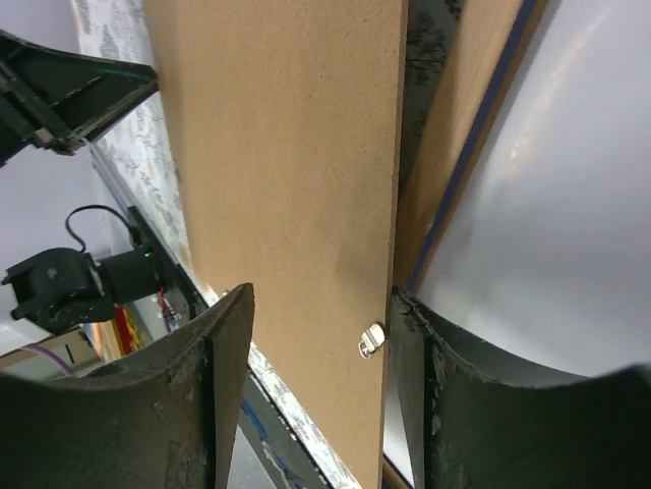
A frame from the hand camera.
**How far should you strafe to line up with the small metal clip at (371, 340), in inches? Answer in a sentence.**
The side offset from the fingertips to the small metal clip at (371, 340) works out to 0.9 in right.

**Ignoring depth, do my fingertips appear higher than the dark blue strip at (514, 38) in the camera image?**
No.

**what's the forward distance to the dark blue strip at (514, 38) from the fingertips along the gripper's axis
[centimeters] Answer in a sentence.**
The along-axis distance from the fingertips to the dark blue strip at (514, 38) works out to 2.8 cm.

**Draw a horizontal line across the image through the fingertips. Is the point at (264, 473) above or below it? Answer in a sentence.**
The point at (264, 473) appears below the fingertips in the image.

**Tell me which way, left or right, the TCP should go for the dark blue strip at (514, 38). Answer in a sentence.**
The dark blue strip at (514, 38) lies to the gripper's right.

